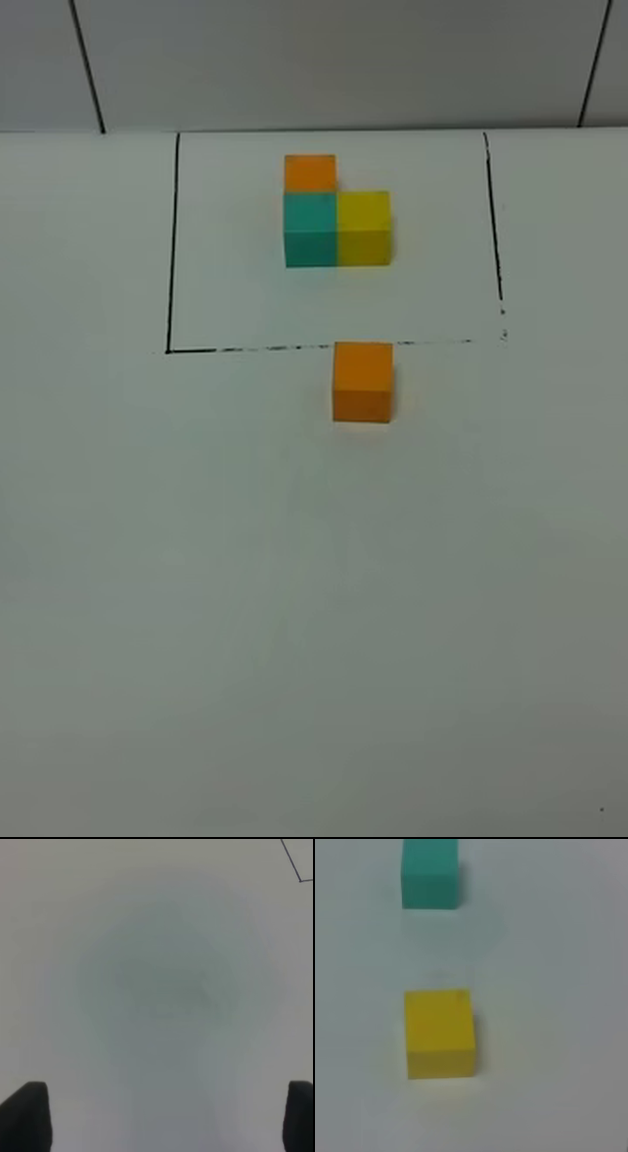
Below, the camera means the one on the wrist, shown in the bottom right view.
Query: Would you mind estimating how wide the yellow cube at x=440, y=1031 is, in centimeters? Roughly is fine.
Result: 4 cm.
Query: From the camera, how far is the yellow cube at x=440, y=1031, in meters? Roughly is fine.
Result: 0.36 m.
